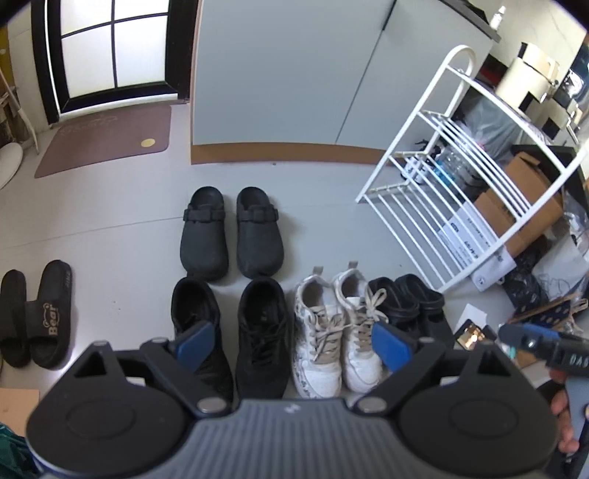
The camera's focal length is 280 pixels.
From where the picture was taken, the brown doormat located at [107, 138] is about 81 cm away.
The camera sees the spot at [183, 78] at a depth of 94 cm.
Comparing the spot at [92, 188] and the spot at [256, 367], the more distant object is the spot at [92, 188].
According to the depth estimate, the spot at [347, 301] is 58 cm from the camera.
